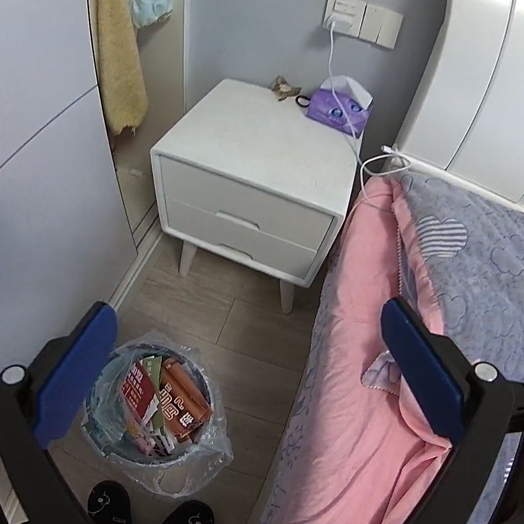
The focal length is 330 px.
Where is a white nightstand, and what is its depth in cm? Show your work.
Pixel: (252, 181)
Edges: (150, 155), (342, 224)
Size in the image = sqrt((342 - 150)**2 + (224 - 155)**2) = 204 px
Physical size ~ 39.3 cm
Distance from the camera = focal length * physical size / size in the image = 330 * 39.3 / 204 = 63.6 cm
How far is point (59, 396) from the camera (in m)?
0.068
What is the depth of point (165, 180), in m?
0.677
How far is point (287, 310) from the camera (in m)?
0.980
